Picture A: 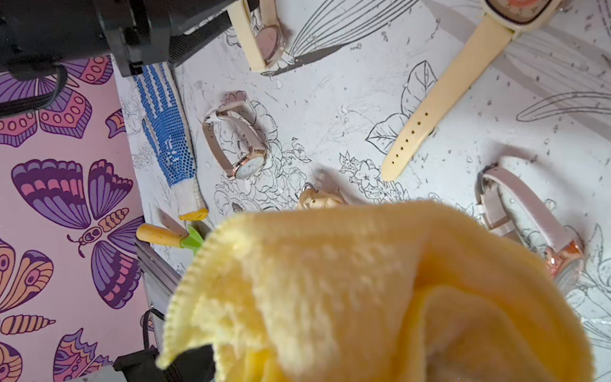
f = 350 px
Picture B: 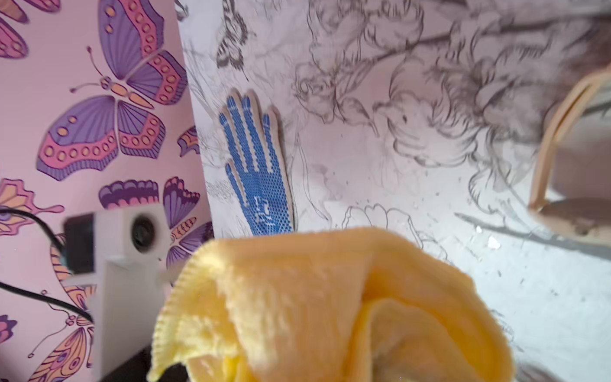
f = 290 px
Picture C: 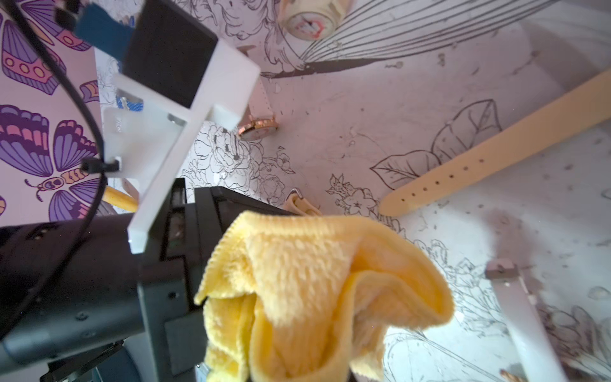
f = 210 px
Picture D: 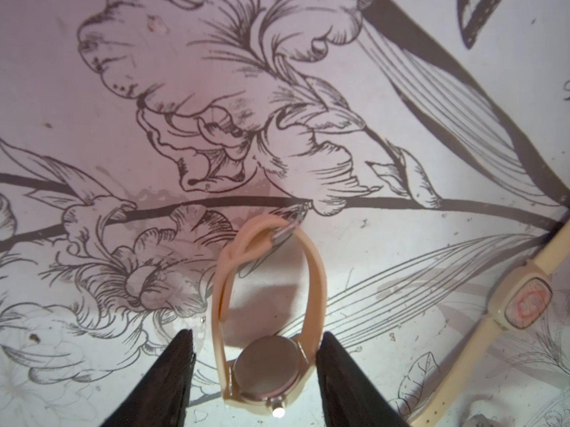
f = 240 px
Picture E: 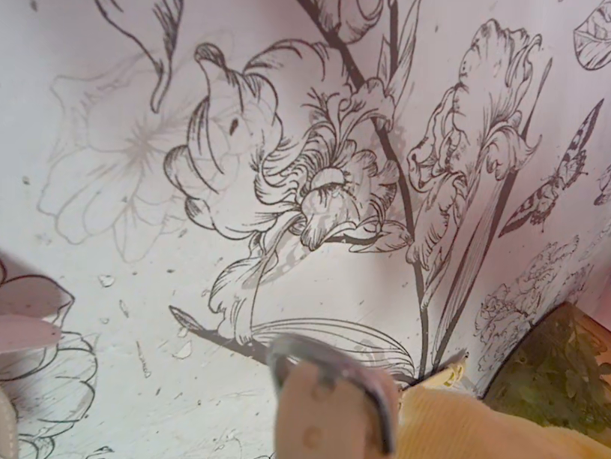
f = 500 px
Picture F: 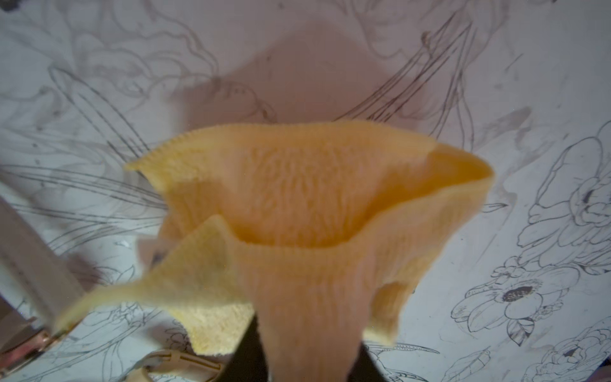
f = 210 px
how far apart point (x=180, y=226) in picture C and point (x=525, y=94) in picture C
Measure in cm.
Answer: ~16.5 centimetres
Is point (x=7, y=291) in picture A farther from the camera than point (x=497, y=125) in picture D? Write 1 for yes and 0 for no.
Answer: 1
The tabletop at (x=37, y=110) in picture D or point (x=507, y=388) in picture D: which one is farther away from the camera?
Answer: Point (x=507, y=388) in picture D
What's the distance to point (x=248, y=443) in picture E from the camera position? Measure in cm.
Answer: ~25.6 centimetres
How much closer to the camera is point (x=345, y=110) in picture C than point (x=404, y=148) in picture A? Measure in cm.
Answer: 5.9 centimetres
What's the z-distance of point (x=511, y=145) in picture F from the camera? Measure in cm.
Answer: ~10.3 centimetres
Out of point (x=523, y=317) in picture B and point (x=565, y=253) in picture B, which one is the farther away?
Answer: Point (x=523, y=317) in picture B
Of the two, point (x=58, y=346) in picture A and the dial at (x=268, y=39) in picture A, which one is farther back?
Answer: Point (x=58, y=346) in picture A
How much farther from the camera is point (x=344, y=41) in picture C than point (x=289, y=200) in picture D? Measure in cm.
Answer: 3.3 centimetres
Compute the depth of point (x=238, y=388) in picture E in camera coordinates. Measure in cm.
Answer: ~22.2 centimetres
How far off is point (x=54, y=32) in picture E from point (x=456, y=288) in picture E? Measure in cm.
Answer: ~25.5 centimetres
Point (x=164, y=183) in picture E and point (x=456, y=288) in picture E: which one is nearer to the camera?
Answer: Point (x=164, y=183) in picture E
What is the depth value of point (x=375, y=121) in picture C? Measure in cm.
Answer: ~13.5 centimetres
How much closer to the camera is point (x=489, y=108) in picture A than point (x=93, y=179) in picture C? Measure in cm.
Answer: 34.1 centimetres
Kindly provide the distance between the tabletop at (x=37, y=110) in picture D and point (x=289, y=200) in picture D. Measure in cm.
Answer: ~9.5 centimetres
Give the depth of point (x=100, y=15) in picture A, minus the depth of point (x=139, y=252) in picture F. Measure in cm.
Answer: 6.5 centimetres
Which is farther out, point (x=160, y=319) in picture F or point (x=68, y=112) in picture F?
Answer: Point (x=160, y=319) in picture F
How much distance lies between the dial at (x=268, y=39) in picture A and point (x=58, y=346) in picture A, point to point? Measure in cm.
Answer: ~72.9 centimetres
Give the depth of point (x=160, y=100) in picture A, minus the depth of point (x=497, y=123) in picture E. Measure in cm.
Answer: 22.2 centimetres
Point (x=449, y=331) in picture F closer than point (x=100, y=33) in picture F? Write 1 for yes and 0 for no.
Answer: 0
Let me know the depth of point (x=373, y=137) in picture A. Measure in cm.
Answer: ~22.8 centimetres
